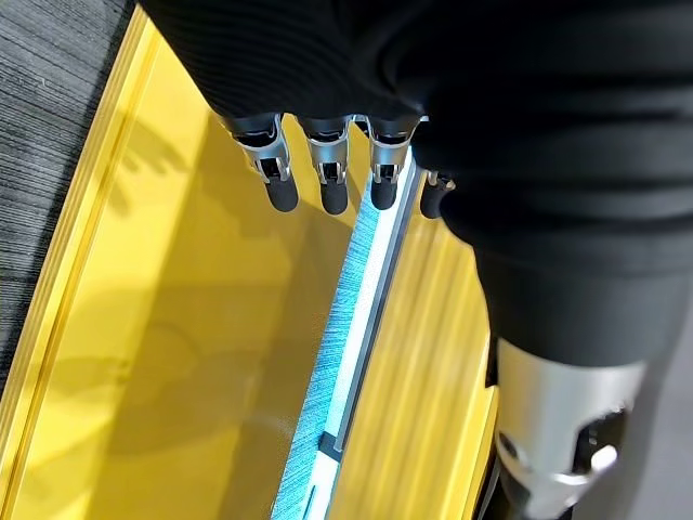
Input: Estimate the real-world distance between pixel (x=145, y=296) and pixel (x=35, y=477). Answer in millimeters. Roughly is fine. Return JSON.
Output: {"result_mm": 154}
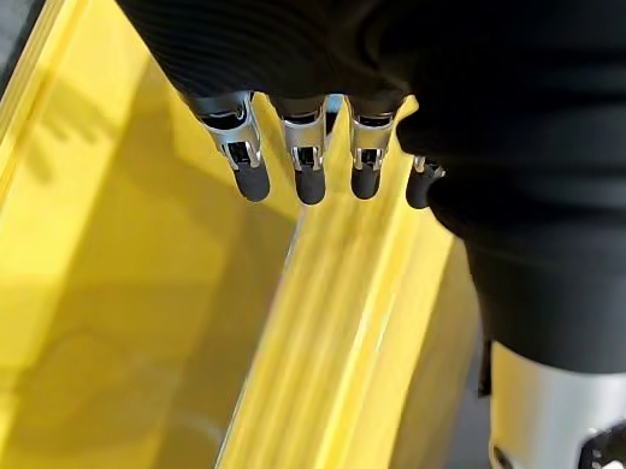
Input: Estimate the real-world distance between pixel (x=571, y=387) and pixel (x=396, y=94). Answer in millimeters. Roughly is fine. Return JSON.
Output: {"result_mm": 86}
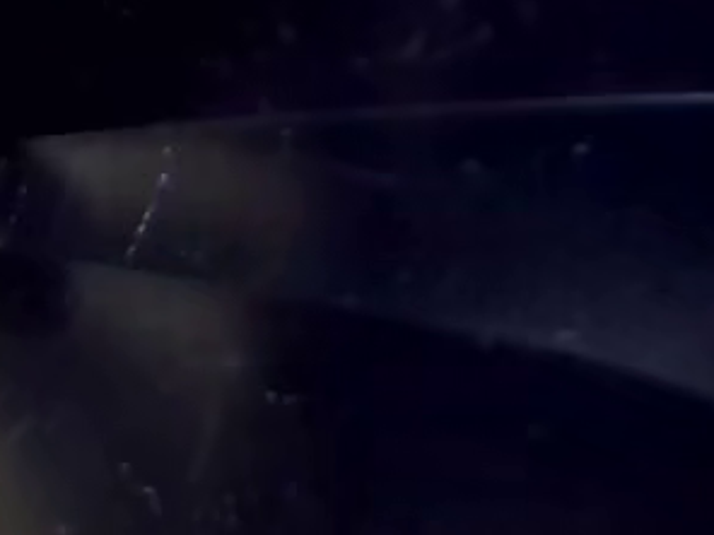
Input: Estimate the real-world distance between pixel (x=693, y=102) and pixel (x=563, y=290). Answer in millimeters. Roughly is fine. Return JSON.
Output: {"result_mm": 21}
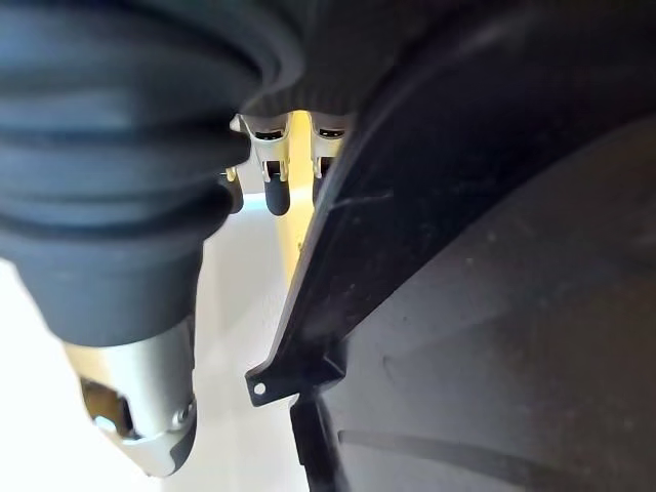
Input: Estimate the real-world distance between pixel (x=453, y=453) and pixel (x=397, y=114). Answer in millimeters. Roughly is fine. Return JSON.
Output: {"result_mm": 112}
